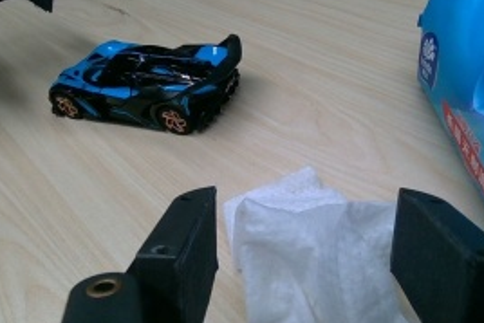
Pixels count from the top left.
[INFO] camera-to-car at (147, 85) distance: 246 millimeters
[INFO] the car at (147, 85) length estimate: 130 millimeters
